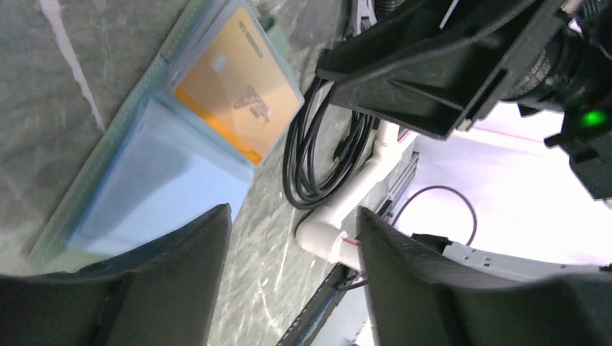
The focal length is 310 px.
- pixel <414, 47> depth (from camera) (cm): 17
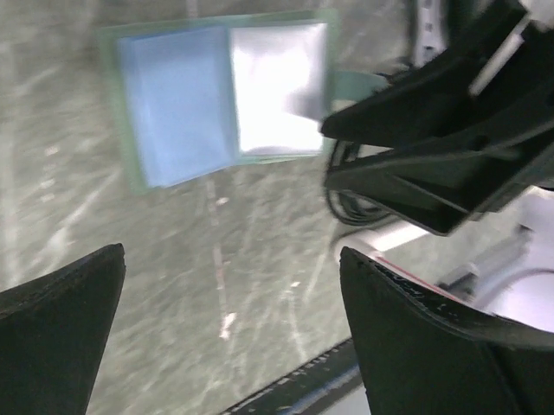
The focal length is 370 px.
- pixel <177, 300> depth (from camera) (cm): 31
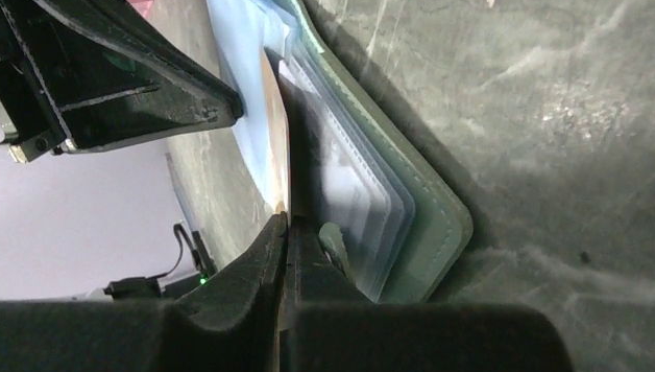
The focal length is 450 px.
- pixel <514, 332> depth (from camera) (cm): 3
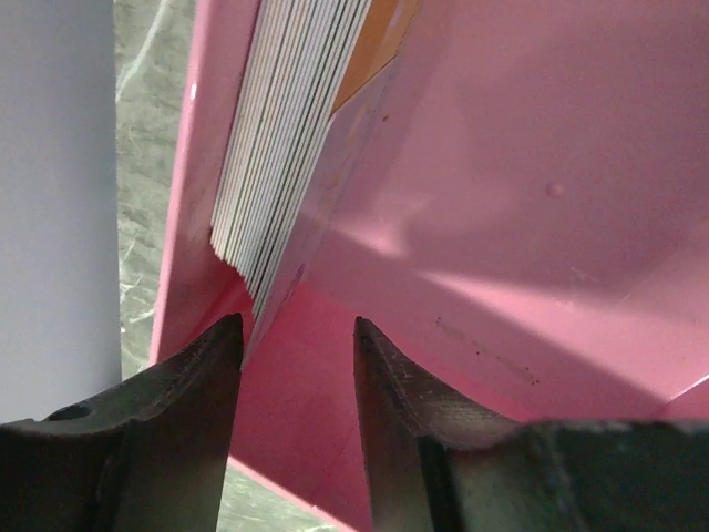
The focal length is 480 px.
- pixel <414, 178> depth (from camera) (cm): 15
